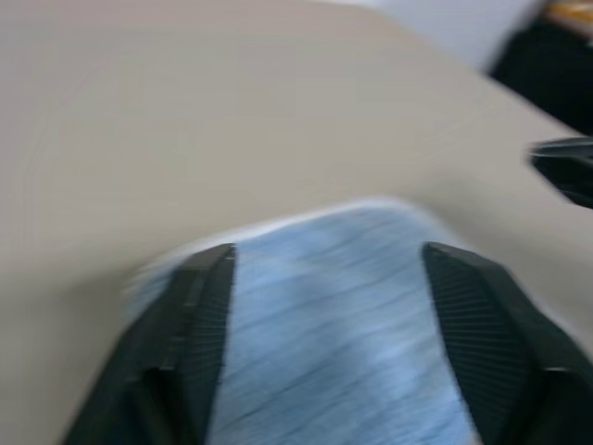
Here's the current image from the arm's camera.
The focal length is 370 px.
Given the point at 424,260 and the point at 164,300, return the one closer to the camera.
point at 164,300

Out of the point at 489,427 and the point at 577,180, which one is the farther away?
point at 577,180

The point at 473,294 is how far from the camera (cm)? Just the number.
7.6

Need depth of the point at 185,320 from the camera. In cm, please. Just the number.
6.5

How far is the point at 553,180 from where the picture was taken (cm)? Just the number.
17.4

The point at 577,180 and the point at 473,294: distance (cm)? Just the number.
13.6

